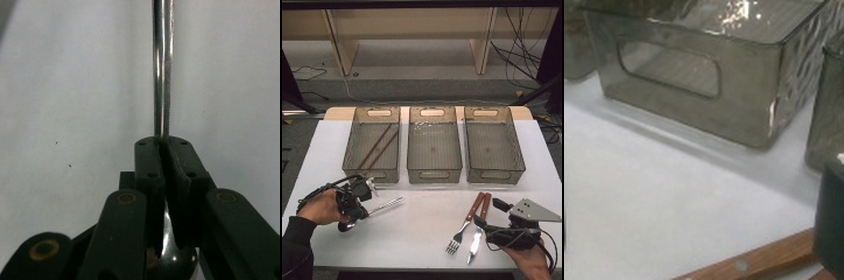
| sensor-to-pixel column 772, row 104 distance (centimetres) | 24.1 |
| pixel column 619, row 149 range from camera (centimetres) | 27.3 |
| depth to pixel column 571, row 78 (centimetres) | 34.2 |
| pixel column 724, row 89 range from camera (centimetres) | 24.8 |
